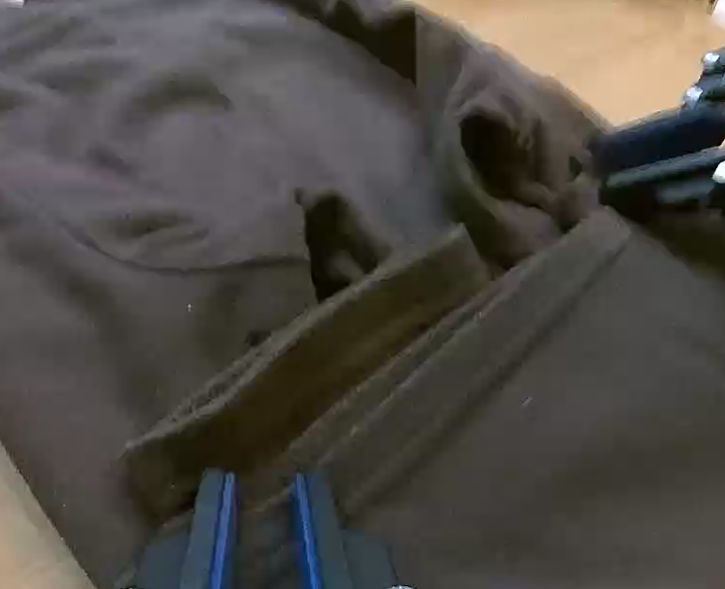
Tell me the distance from the viewpoint to pixel (510, 124). Measure in mm. A rough figure will do. Number only. 184
how far between pixel (361, 65) and pixel (675, 1)
Measure in mm. A rough figure will do. Number only. 431
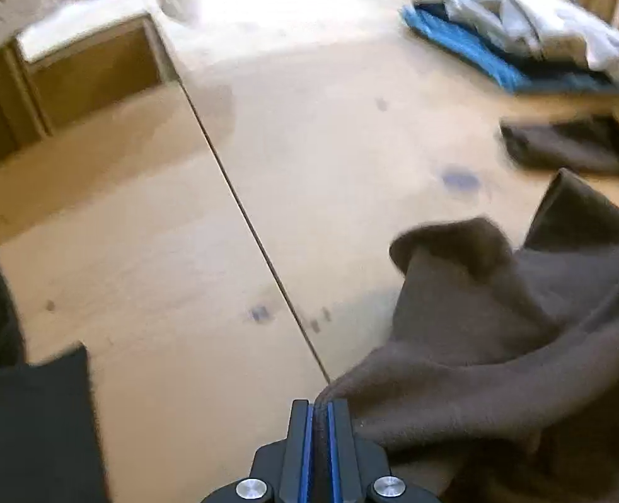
Tell me the distance from the viewpoint to pixel (30, 247). Measure in mm. A rough figure will do. Number only. 237
how far between pixel (30, 247) and pixel (239, 308)
Measure in mm. A rough figure will do. Number only. 181
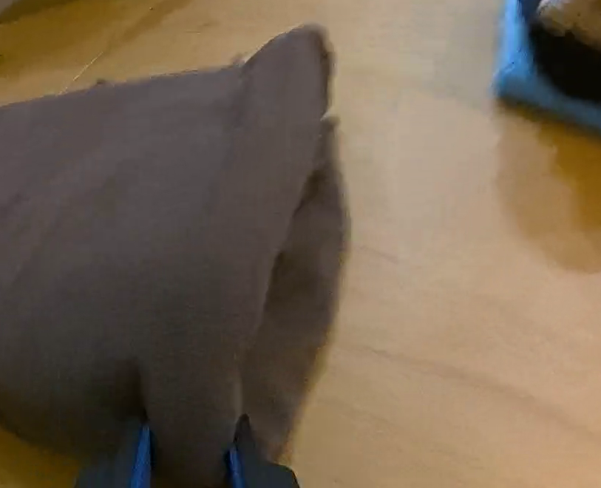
Tell me the distance from the viewpoint to pixel (62, 49). Measure in mm. A rough figure will do. Number only. 406
how far between pixel (117, 15) and pixel (357, 352)
Measure in mm. A rough figure will do. Number only. 440
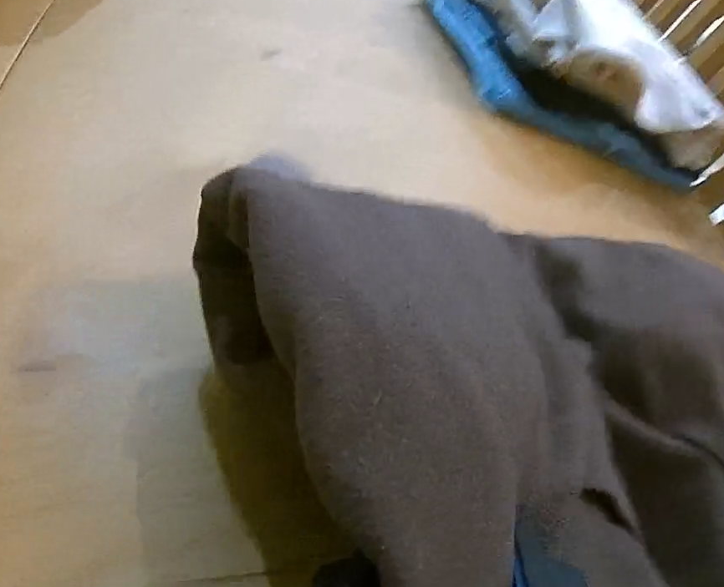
Tell me the distance from the viewpoint to pixel (145, 201). Measure in mm. A rough figure will do. Number only. 204
how far between pixel (190, 358) and pixel (134, 148)
Measure in mm. A rough figure will do. Number only. 116
